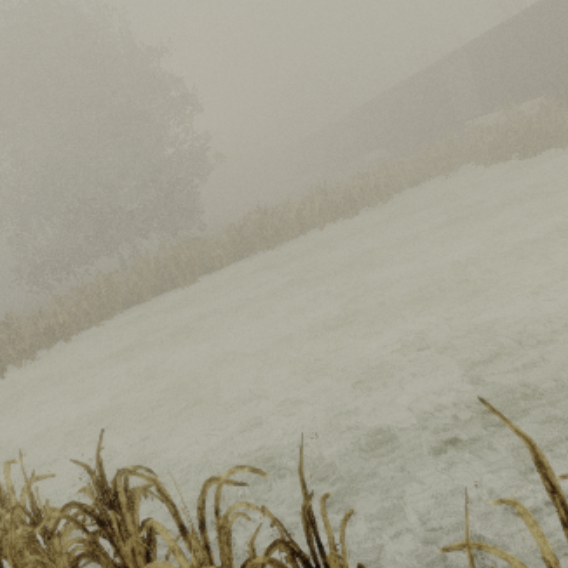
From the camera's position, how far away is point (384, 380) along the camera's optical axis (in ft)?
26.6

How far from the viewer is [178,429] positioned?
875 centimetres

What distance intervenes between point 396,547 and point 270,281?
51.7ft

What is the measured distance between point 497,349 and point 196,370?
6.43 meters

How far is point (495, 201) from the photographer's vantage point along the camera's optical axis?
1963cm

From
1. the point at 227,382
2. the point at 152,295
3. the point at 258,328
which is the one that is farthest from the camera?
the point at 152,295

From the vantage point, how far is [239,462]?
6.91 meters

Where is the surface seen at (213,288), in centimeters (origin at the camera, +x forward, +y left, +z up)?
(2207, 290, -21)

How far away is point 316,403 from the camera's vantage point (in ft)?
26.5

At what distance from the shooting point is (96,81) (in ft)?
106

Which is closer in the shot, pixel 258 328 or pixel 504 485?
pixel 504 485

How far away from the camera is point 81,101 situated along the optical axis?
99.6 feet

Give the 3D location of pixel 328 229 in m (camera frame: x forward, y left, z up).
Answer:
(25.71, -1.84, 2.39)

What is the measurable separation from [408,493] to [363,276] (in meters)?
11.0

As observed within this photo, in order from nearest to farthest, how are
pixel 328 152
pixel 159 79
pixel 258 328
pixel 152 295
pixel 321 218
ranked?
1. pixel 258 328
2. pixel 152 295
3. pixel 321 218
4. pixel 159 79
5. pixel 328 152

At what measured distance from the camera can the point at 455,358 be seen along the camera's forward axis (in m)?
8.13

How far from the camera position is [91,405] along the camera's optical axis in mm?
12035

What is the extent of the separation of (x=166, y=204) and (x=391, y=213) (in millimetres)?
15162

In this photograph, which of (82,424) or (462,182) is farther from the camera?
(462,182)

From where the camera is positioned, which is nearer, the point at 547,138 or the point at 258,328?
the point at 258,328

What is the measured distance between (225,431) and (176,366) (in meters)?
5.22

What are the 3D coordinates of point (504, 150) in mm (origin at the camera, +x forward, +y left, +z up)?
(24886, -8873, 5408)
